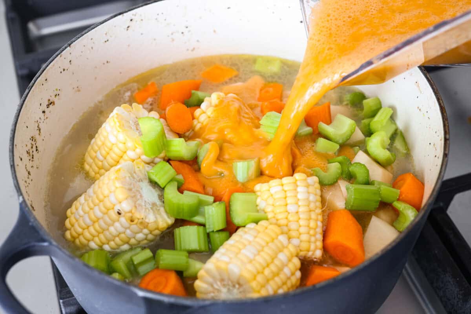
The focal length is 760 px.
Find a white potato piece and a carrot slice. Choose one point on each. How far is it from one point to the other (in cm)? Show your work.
White potato piece: pixel (377, 236), depth ≈ 45.0 cm
Carrot slice: pixel (344, 238), depth ≈ 43.5 cm
Difference in the image plane ≈ 2.2 cm
Depth difference = 45.0 - 43.5 = 1.5 cm
Distance = √(difference in the image plane² + depth difference²) = √(2.2² + 1.5²) = 2.7 cm
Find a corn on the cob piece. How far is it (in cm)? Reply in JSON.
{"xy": [118, 210], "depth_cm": 43.2}
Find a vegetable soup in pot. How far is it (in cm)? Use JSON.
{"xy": [219, 187], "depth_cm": 47.5}
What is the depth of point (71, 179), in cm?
49.0
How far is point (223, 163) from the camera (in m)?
0.48
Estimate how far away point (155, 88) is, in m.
0.55
